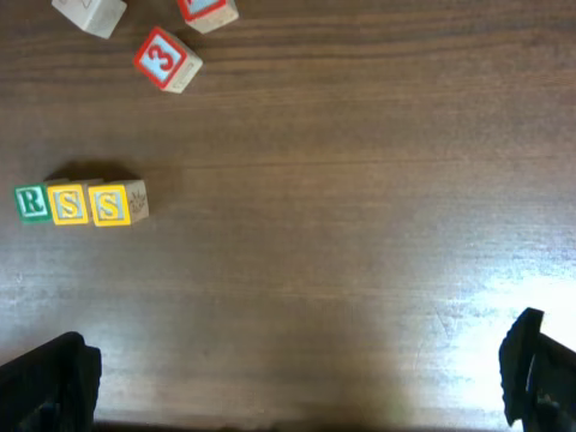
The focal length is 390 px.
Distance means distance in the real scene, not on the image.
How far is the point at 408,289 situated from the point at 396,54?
174 mm

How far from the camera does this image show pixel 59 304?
1.158 ft

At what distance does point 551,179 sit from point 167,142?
0.930ft

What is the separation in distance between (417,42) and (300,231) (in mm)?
158

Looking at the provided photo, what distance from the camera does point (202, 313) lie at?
0.34 m

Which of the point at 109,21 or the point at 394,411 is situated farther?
the point at 394,411

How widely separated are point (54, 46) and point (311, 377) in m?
0.34

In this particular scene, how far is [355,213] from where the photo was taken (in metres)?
0.30

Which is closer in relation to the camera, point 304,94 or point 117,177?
point 304,94

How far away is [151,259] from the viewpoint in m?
0.33

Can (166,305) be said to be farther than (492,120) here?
Yes

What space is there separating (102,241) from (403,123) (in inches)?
10.40

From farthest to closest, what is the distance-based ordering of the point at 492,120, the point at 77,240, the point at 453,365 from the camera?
the point at 77,240, the point at 453,365, the point at 492,120

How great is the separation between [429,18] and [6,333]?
0.46m

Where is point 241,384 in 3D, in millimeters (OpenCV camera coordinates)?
(-41, 150, 346)

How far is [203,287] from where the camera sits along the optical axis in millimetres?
329

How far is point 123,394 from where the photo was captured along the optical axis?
366 millimetres

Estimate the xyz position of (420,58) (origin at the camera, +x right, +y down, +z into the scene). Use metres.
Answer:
(0.091, -0.109, 0.269)

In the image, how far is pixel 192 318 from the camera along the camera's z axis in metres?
0.34

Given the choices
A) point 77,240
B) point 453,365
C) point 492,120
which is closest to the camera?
point 492,120

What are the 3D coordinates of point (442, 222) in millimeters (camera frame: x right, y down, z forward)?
(114, 5, 291)

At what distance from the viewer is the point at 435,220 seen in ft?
0.96

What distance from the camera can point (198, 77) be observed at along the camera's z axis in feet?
0.96
